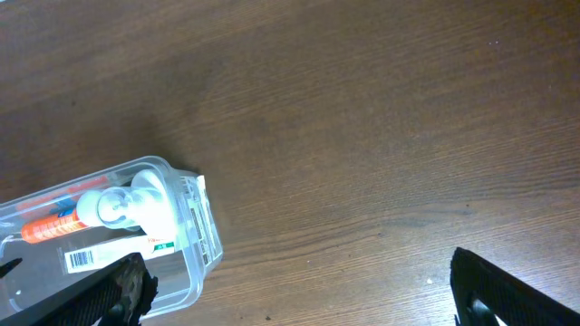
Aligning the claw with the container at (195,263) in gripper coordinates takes 8cm left and 12cm down.
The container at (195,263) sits 19cm from the gripper's fingertips.
